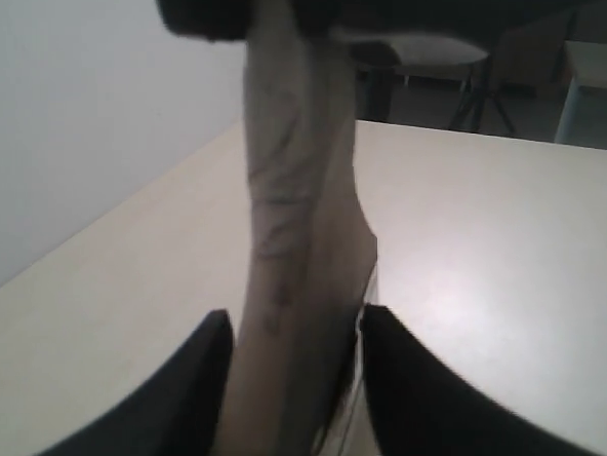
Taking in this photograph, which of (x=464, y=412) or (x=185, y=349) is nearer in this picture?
(x=464, y=412)

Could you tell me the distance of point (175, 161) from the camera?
27.31 inches

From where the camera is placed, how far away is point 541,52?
3200 mm

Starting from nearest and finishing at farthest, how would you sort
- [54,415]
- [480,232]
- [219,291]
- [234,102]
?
[54,415]
[219,291]
[480,232]
[234,102]

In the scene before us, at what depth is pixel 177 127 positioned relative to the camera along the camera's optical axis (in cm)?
68.4

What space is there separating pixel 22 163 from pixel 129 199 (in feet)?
0.548

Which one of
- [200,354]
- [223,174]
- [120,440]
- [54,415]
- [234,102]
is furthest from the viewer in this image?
[234,102]

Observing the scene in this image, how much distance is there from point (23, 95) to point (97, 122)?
0.101 m

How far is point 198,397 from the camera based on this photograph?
8.4cm

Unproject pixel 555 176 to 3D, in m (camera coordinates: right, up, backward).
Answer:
(0.359, 0.074, -0.733)

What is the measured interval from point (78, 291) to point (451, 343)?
0.316 metres

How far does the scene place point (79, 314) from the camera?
412 millimetres

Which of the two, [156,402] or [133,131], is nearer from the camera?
[156,402]

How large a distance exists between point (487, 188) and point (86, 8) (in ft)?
1.709

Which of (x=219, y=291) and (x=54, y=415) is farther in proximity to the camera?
(x=219, y=291)

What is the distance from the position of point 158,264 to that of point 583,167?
639mm

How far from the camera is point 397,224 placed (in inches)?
22.64

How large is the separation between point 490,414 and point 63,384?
344mm

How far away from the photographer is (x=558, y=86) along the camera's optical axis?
3.241 metres

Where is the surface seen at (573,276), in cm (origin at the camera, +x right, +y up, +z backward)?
(26.1, -4.7, -50.0)

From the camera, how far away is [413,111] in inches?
118.56

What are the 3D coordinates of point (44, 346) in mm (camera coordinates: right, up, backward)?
(-193, -88, -379)

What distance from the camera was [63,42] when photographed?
18.19 inches
